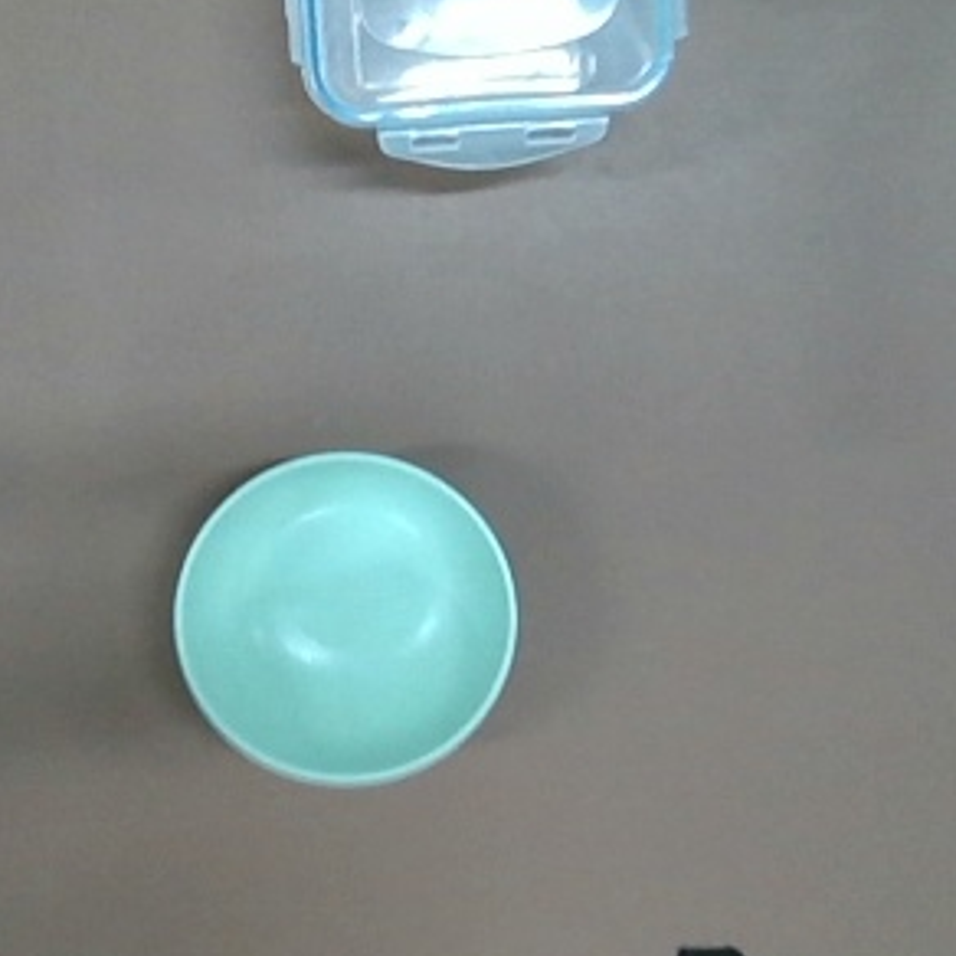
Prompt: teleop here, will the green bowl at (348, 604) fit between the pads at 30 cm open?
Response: yep

